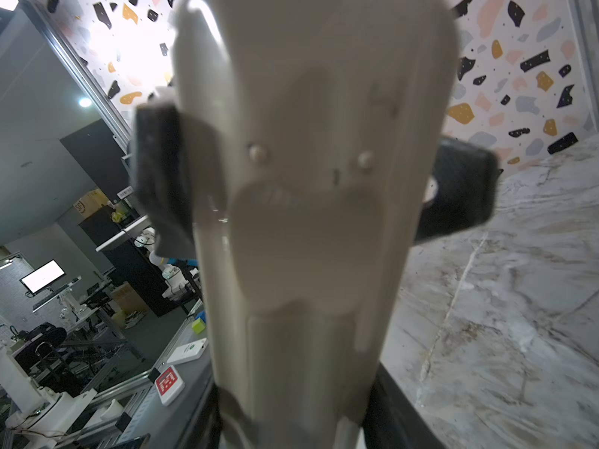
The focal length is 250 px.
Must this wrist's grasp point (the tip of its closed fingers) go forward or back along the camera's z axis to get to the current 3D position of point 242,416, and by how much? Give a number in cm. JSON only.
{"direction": "back", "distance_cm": 2.4}

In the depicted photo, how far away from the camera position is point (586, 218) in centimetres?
38.9

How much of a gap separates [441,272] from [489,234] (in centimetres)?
11.3

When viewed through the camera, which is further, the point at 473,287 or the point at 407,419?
the point at 473,287

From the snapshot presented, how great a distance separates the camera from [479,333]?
1.095 feet

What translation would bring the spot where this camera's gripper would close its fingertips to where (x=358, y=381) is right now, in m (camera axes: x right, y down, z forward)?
(0.019, -0.011, -0.028)

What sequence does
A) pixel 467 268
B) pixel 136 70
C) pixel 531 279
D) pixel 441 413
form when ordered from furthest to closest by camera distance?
pixel 136 70 → pixel 467 268 → pixel 531 279 → pixel 441 413

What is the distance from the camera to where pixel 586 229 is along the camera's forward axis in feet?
1.228

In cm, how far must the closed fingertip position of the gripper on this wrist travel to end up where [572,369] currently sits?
33.1

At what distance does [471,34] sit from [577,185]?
1.177 ft

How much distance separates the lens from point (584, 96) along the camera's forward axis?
0.572 metres

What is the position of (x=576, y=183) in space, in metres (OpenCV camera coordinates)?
(0.487, -0.069, 0.459)

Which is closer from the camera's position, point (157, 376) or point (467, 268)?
point (467, 268)

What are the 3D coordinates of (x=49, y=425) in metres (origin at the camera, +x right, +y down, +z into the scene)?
(-0.677, 0.509, 0.669)

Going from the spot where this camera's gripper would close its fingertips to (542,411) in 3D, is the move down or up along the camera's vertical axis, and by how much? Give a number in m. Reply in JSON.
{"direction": "down", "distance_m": 0.115}

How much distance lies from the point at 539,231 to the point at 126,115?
38.32 inches

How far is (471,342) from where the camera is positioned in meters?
0.331

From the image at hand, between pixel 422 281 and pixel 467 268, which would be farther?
pixel 422 281

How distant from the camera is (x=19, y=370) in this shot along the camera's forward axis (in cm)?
72.7

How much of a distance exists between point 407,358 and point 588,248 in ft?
0.911

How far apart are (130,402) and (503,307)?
2.822 feet

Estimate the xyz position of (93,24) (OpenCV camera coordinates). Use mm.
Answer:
(-533, -483, 630)

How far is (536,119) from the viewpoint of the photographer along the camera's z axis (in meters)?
0.598

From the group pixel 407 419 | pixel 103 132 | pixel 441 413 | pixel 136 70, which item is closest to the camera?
pixel 407 419

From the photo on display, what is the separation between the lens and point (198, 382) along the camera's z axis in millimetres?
77

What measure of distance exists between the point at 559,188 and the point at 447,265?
0.244 meters

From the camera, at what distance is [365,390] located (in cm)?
7.0
